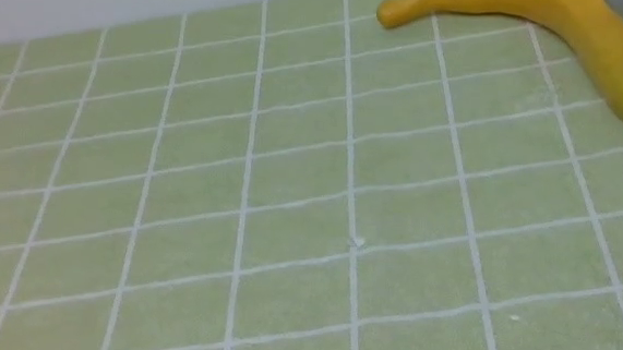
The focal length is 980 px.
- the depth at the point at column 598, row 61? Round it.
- 42 cm
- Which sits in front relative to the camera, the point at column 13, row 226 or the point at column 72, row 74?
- the point at column 13, row 226
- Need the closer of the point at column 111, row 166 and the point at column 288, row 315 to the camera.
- the point at column 288, row 315
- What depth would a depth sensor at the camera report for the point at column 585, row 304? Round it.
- 33 cm
